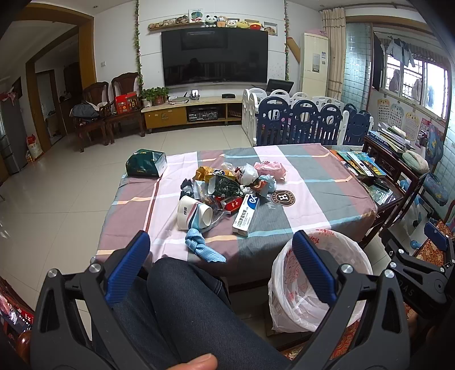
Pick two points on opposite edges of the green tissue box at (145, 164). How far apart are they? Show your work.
True span ≈ 11.1 cm
Endpoints: (145, 178), (147, 149)
Span in the image = √((147 − 145)² + (178 − 149)²) = 29 px
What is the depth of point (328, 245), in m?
0.406
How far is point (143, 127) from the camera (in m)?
2.324
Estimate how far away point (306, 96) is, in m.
2.251
